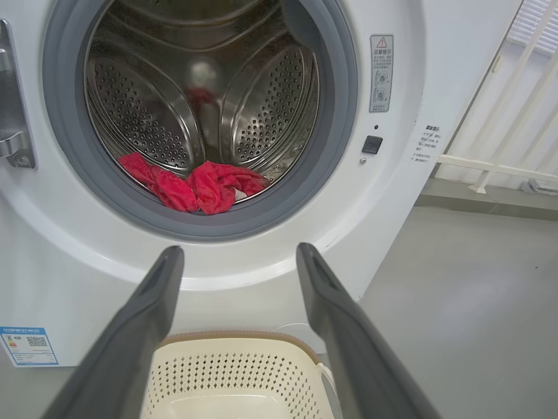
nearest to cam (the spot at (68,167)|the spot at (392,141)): the spot at (68,167)
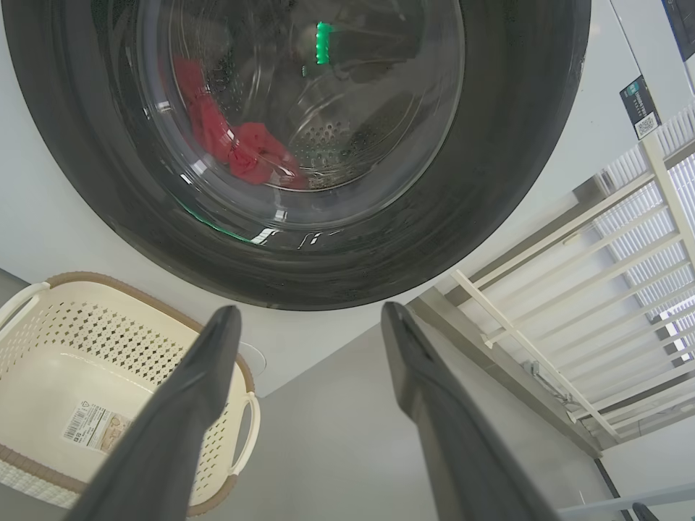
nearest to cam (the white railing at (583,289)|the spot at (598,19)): the spot at (598,19)
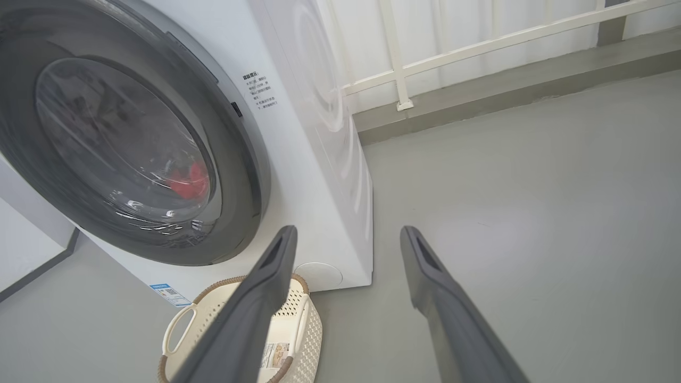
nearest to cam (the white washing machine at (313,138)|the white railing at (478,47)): the white washing machine
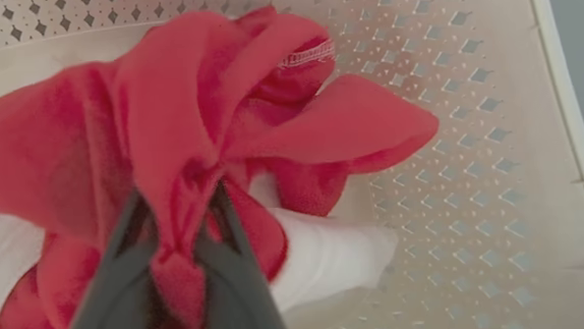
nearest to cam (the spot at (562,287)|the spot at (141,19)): the spot at (562,287)
